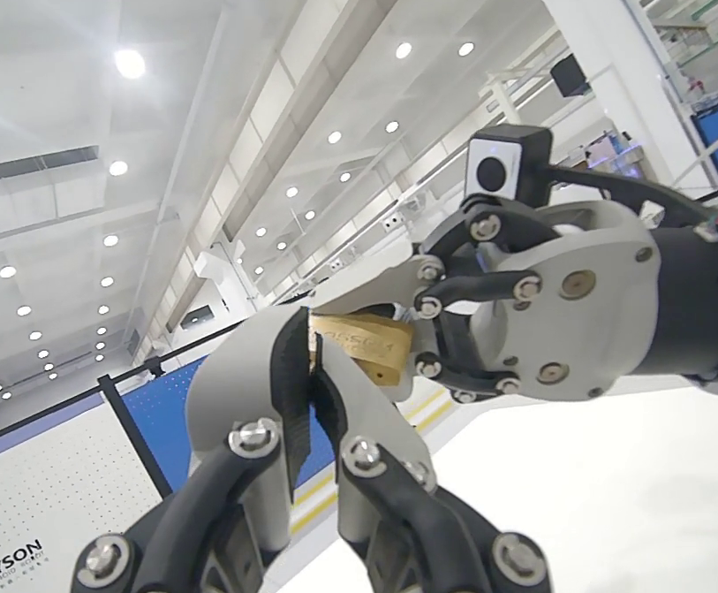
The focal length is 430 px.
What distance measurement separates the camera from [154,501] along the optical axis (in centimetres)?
189.7

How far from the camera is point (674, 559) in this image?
29.7 cm

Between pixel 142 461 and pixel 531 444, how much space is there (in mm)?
1974

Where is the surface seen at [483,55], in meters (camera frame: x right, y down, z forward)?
(2.194, -4.246, 7.992)

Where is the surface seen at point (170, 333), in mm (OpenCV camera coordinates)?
(-4166, 802, 9035)

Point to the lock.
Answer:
[363, 353]

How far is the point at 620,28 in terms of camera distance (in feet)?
17.667

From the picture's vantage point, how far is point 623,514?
1.207ft

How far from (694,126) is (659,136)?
1.387 ft

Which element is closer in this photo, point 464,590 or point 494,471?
point 464,590

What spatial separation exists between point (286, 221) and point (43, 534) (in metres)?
8.373

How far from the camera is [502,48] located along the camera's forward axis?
7.794 m

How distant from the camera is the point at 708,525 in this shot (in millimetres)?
313

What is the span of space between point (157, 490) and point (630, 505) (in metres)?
2.130

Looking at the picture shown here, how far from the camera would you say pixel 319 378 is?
0.401ft

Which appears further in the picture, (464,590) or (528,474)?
(528,474)

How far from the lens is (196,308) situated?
9116 millimetres

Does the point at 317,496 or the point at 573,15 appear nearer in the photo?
the point at 317,496
